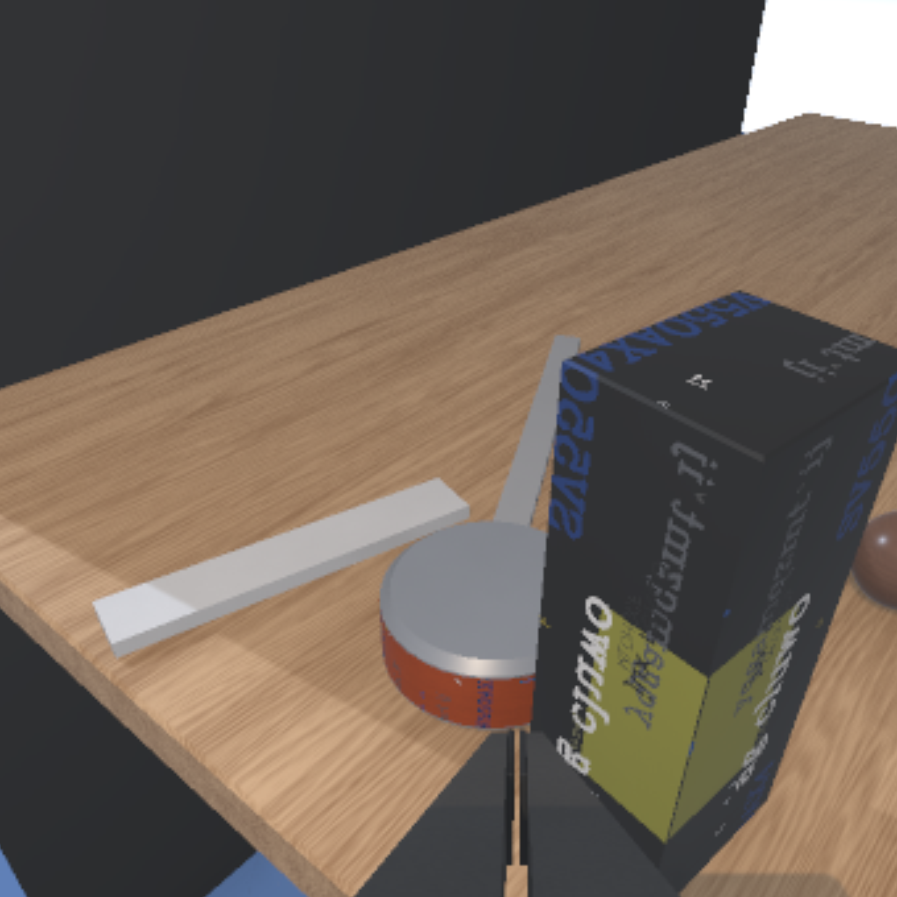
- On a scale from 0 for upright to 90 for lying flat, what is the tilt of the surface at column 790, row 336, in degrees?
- 90°
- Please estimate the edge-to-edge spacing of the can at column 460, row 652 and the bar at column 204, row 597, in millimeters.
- 34 millimeters
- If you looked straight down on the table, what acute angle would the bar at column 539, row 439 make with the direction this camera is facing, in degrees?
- 14°
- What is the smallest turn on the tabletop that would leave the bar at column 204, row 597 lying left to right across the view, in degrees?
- 33°
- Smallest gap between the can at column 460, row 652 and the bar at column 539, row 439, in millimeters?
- 13 millimeters
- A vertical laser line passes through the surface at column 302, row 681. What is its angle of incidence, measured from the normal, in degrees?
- 0°
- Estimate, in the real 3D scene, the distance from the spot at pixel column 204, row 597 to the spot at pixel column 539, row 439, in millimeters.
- 194 millimeters
